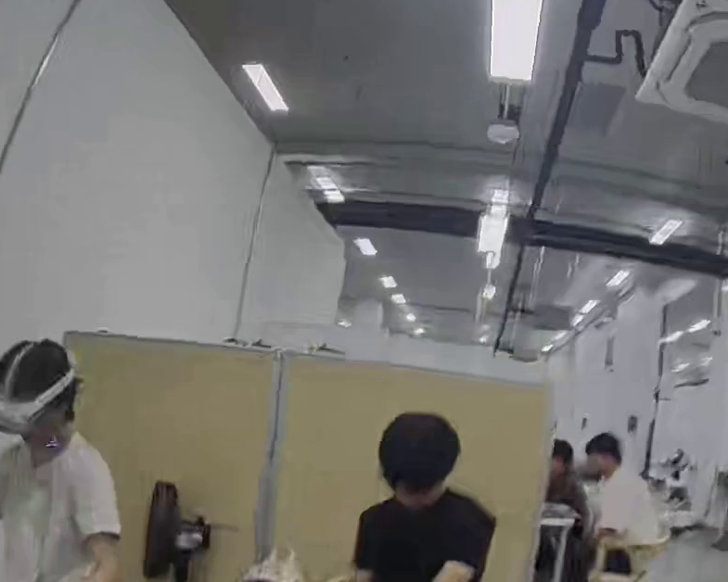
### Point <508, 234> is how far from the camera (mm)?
~6542 millimeters.

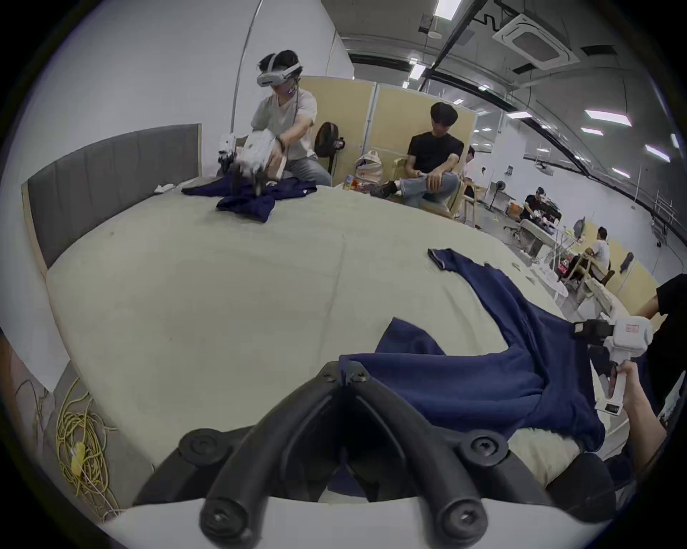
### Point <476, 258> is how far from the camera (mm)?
~641 millimeters.

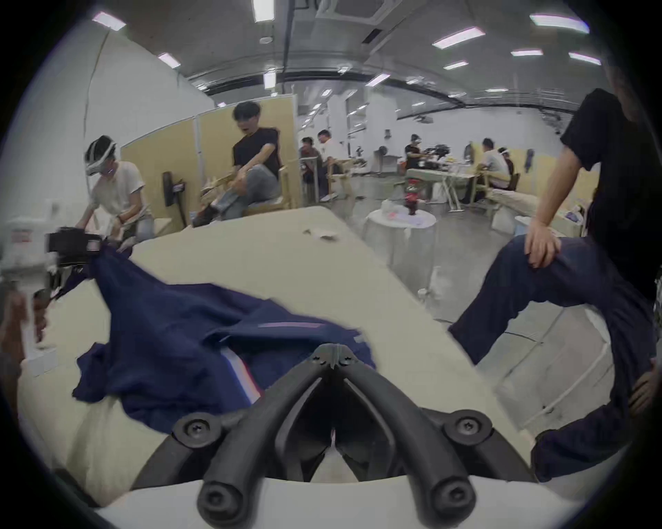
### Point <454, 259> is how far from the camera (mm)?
~1387 millimeters.

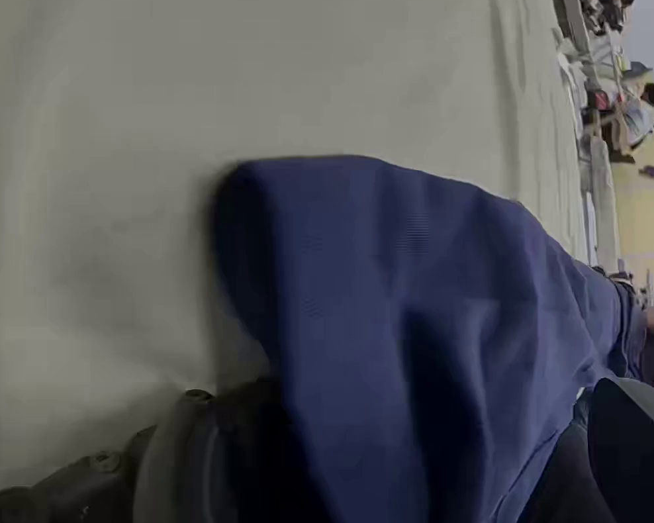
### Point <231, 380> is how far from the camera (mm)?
~93 millimeters.

